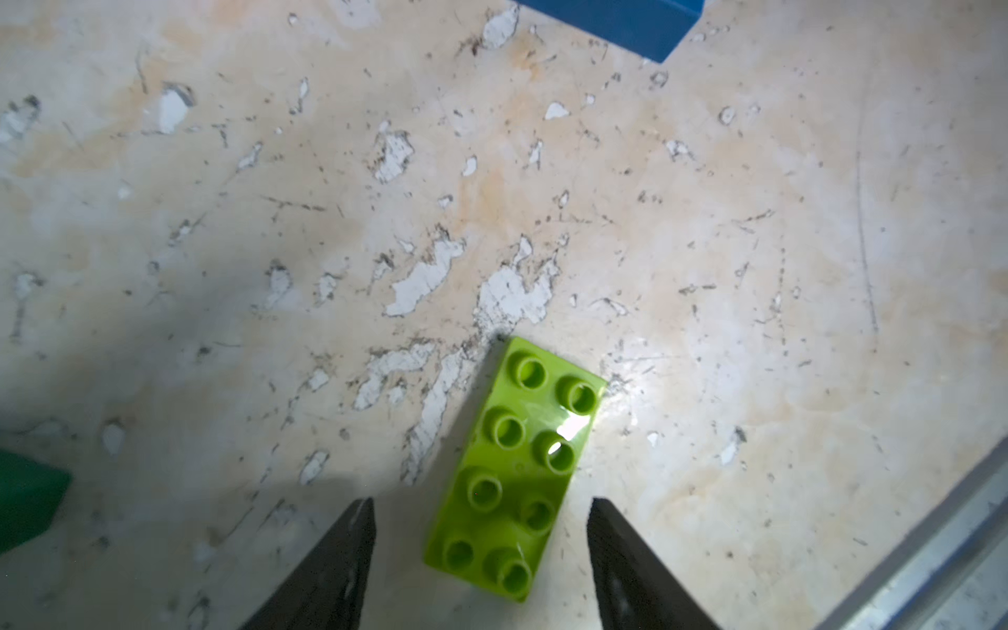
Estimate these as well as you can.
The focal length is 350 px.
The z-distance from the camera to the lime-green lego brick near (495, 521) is 9.8 cm.
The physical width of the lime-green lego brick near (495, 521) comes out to 3.0 cm.
